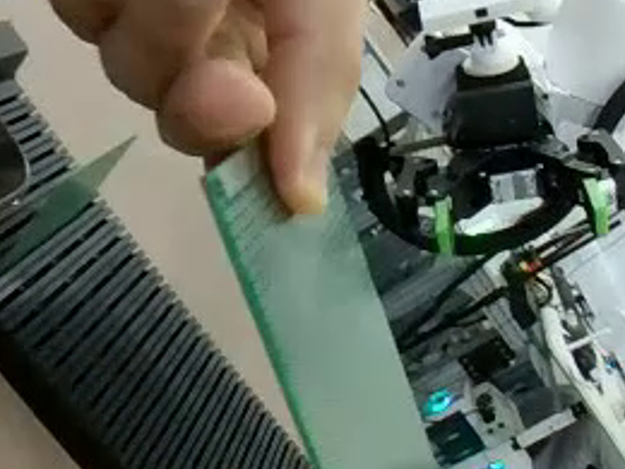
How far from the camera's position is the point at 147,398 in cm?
54.6

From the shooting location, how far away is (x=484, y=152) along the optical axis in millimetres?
585

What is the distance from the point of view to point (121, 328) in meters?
0.563

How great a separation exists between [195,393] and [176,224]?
0.194 m

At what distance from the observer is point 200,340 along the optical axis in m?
0.638

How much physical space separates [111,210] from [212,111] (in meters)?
0.497

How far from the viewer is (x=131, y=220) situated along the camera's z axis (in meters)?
0.681

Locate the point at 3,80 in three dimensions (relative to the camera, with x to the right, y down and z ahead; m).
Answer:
(-0.219, -0.111, 0.588)

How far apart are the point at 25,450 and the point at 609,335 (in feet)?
7.729

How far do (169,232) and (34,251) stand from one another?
206mm

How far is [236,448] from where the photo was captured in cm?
59.7

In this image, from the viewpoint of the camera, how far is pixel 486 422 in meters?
2.713

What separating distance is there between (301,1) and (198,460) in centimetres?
40.9

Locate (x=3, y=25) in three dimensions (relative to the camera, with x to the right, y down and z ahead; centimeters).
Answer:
(-21.8, -15.0, 58.1)

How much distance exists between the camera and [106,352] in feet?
1.759

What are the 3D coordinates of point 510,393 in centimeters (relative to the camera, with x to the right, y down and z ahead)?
(63.4, 50.3, 270.5)

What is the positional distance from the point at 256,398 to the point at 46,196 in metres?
0.230

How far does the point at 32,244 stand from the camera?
0.530 m
